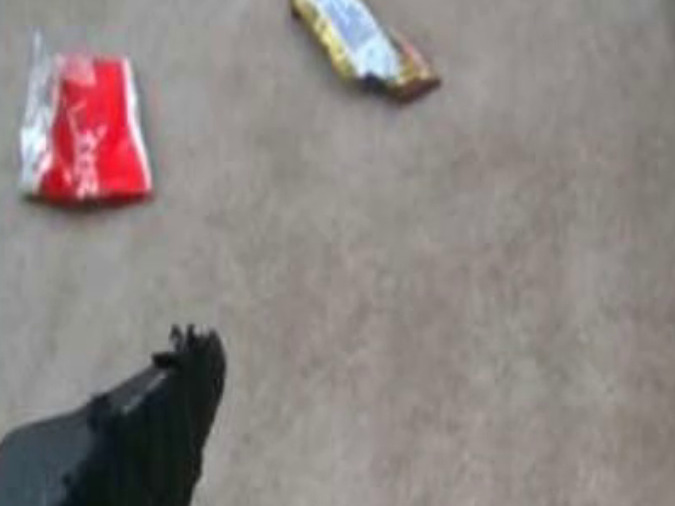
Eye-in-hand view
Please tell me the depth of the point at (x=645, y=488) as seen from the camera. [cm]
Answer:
approx. 44.4 cm
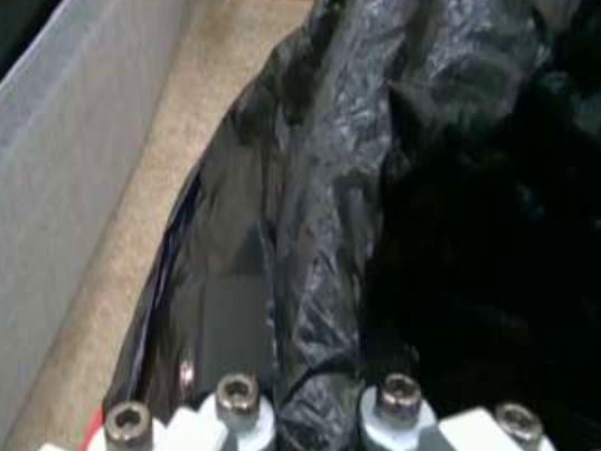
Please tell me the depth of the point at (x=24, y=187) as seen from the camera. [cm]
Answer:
approx. 43.4 cm
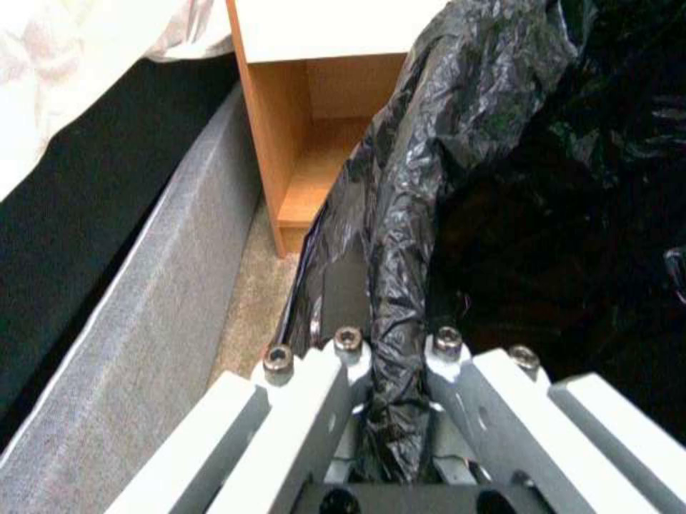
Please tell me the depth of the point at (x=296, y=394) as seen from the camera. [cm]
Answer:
approx. 7.8 cm
